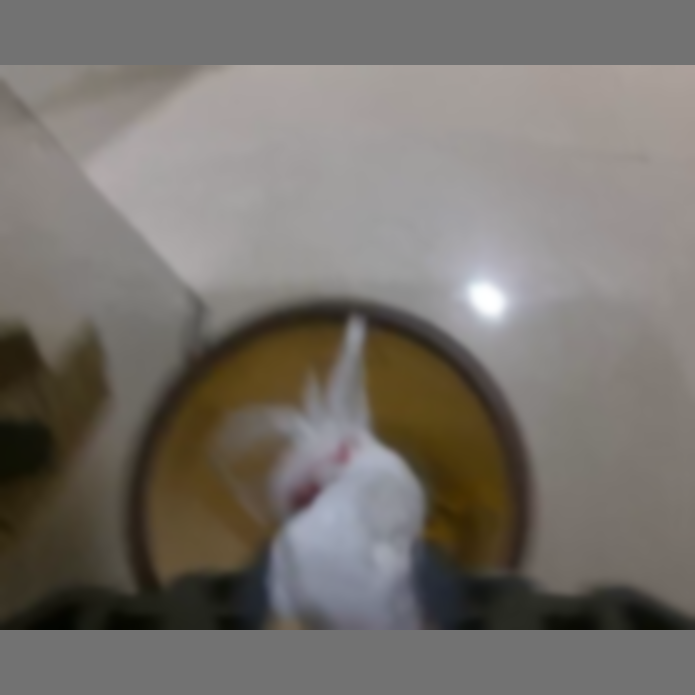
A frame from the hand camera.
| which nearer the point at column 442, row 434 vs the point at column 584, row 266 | the point at column 442, row 434 |
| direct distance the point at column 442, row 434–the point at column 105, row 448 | 32 cm |
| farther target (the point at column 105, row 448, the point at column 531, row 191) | the point at column 531, row 191 |
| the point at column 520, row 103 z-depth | 72 cm |
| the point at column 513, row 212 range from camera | 64 cm |
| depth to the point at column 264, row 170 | 75 cm |
